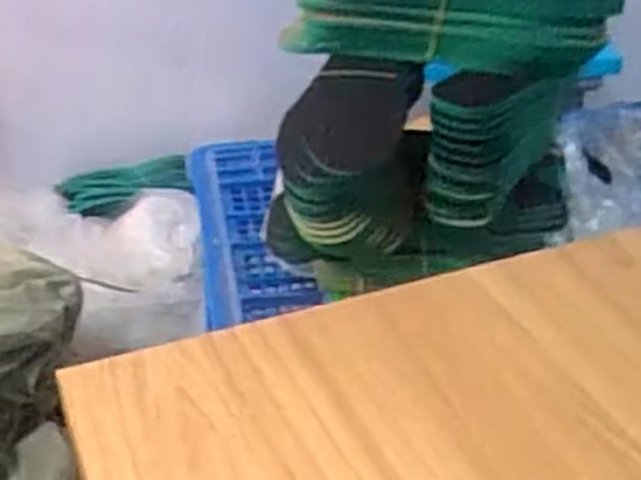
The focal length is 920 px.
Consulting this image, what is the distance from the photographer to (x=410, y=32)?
0.797 meters

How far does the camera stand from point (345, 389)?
1.379 ft

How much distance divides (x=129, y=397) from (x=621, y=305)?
0.802 feet

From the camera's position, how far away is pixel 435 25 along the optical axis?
769 millimetres

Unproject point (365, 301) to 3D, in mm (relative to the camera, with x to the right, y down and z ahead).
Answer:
(23, 31, 462)

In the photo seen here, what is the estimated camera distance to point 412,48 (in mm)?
800

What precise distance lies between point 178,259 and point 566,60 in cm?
89.0

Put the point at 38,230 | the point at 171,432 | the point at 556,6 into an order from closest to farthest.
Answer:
the point at 171,432 < the point at 556,6 < the point at 38,230

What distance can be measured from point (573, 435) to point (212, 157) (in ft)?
2.388

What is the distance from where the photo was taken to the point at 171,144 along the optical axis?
1.901 metres

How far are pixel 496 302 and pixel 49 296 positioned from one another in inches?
31.73

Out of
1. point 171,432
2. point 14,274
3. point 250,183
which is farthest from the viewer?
point 14,274

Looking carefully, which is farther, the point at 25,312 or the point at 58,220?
the point at 58,220

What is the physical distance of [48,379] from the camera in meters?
1.159

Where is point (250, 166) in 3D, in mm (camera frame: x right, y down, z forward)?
(-78, -83, 1026)

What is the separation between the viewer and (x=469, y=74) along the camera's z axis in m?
0.792

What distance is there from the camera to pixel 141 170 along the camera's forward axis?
69.97 inches

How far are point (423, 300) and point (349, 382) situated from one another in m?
0.065

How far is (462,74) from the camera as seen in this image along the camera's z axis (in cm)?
79.2

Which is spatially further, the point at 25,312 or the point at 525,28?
the point at 25,312

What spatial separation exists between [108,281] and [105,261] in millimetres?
42

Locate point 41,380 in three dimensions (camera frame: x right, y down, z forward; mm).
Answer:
(-357, 180, 1157)
